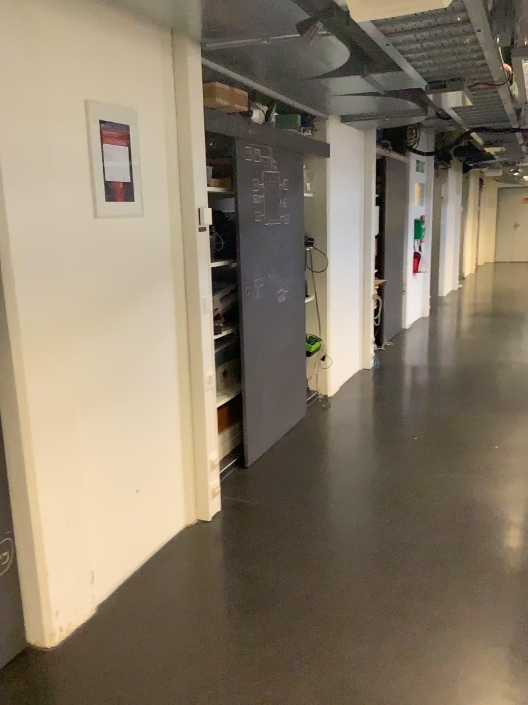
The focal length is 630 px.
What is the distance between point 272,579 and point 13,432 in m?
1.22

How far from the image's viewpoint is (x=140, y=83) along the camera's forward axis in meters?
2.51

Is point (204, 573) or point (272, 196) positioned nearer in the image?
point (204, 573)

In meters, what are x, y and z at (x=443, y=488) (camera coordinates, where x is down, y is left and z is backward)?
(0.74, -0.98, -3.43)

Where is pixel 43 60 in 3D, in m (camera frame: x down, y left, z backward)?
(-0.94, 0.71, -2.03)

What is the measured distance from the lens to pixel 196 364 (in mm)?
3007

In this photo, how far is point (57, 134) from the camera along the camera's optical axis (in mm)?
2108

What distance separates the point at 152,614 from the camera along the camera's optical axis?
2.40 metres

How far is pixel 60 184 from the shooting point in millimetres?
2138

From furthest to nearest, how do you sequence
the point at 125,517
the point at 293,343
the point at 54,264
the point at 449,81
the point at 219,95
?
the point at 293,343
the point at 219,95
the point at 449,81
the point at 125,517
the point at 54,264

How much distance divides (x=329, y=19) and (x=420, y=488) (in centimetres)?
238

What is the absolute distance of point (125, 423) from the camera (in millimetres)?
2604

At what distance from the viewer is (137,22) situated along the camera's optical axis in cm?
248

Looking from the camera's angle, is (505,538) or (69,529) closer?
(69,529)

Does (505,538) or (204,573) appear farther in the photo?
(505,538)

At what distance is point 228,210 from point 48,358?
1661 millimetres

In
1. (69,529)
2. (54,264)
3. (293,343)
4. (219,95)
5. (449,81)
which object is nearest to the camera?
(54,264)

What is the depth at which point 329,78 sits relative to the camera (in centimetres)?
329

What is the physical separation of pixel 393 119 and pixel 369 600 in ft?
11.3

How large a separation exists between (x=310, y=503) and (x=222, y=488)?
1.78 ft

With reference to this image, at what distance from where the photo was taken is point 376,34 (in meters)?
2.21

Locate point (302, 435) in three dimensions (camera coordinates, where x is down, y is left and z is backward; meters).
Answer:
(0.57, -0.27, -4.36)

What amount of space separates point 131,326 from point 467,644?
68.0 inches
